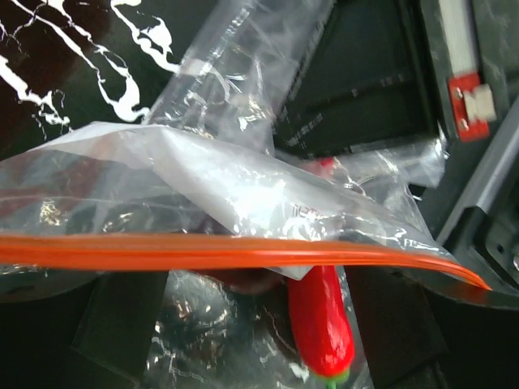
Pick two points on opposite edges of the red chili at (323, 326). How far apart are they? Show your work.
Real size ≈ 3.0 cm
Edge pixels: (293, 334), (348, 321)
Size in pixels = √((348 - 293)² + (334 - 321)²) = 57 px
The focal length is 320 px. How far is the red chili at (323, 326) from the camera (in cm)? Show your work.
Depth = focal length × real size / size in pixels = 320 × 3.0 / 57 = 16.8 cm
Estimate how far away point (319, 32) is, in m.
0.123
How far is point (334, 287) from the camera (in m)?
0.174
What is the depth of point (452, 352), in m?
0.064
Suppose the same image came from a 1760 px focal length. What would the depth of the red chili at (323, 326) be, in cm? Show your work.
Depth = focal length × real size / size in pixels = 1760 × 3.0 / 57 = 92.6 cm
